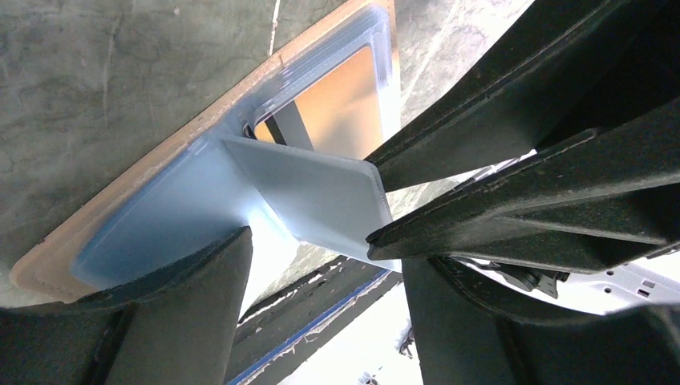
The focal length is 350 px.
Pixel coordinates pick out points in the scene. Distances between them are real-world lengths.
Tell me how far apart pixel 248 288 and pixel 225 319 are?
0.067 m

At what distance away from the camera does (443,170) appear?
120 mm

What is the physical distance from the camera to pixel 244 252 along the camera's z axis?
0.136 m

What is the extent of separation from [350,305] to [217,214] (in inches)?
8.61

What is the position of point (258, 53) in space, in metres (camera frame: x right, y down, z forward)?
(-0.027, -0.047, 0.116)

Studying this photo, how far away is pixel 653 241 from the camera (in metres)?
0.094

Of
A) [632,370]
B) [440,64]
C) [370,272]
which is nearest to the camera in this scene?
[632,370]

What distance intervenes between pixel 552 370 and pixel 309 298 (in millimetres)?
221

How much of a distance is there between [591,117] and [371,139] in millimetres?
87

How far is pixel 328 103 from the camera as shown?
0.131 metres

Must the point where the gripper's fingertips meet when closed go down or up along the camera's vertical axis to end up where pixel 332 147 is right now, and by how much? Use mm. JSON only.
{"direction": "up", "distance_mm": 38}

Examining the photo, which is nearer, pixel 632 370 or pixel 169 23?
pixel 632 370

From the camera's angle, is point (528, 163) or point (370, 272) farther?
point (370, 272)

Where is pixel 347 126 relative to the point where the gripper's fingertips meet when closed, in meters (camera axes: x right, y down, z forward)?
(0.010, -0.046, -0.002)

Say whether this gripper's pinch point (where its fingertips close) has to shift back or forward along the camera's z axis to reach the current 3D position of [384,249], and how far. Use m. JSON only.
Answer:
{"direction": "back", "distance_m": 0.050}

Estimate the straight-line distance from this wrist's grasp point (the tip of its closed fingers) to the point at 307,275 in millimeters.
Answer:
96

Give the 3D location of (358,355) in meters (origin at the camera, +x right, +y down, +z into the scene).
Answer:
(0.029, 0.233, 0.499)

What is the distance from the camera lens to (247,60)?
11.4cm

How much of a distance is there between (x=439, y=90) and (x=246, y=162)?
166mm

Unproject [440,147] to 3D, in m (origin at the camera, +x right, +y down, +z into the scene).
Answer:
(0.031, -0.014, 0.106)

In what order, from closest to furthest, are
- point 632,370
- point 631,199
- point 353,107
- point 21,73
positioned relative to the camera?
1. point 632,370
2. point 21,73
3. point 631,199
4. point 353,107

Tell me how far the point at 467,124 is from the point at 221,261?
0.086 m

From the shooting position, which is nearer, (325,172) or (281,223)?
(325,172)

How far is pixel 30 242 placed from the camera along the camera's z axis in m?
0.093

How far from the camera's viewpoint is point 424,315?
0.105m

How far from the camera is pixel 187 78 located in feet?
0.334

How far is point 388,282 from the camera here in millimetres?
392
